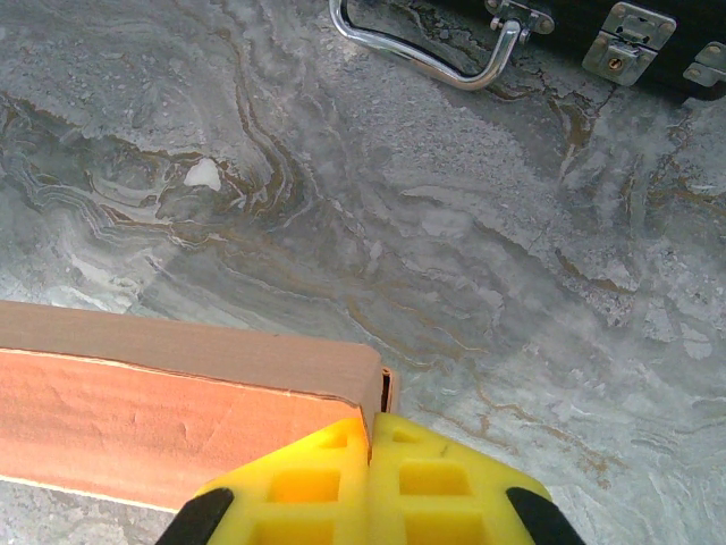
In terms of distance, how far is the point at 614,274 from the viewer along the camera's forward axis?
0.208 meters

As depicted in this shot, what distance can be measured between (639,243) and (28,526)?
1.057ft

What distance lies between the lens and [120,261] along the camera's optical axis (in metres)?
0.236

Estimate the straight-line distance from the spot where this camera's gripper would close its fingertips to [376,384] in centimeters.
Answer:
1.2

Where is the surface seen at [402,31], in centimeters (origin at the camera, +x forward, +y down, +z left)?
(25.0, -13.7, -2.1)

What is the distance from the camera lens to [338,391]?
0.085m

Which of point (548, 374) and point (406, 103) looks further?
point (406, 103)

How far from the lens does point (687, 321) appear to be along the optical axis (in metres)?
0.200

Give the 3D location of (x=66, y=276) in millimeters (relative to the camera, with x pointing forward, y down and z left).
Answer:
(238, 2, 162)

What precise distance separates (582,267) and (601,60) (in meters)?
0.097

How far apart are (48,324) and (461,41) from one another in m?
0.236

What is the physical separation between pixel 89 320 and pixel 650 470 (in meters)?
0.221

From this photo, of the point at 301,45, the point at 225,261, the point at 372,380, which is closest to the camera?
the point at 372,380

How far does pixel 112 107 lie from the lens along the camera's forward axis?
25.9 centimetres

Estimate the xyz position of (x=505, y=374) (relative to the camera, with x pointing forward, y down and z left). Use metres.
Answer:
(0.204, 0.047, -0.065)

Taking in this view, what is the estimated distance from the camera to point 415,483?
0.237ft

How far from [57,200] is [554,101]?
0.915ft

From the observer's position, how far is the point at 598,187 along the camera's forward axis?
0.716 feet

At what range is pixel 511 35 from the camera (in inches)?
8.25

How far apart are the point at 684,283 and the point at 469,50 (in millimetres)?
161

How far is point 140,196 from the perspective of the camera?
244 mm

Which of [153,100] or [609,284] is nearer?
[609,284]

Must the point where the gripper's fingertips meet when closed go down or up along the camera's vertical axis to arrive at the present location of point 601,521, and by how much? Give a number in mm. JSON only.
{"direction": "down", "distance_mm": 70}

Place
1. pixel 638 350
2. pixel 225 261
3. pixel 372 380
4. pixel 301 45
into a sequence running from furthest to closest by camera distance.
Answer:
1. pixel 301 45
2. pixel 225 261
3. pixel 638 350
4. pixel 372 380

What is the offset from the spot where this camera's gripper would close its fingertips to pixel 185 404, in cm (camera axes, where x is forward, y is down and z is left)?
(1.4, -0.3, 4.5)

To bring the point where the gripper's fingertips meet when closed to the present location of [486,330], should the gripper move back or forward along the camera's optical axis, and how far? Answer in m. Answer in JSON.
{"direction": "forward", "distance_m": 0.116}

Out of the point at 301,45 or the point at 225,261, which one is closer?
the point at 225,261
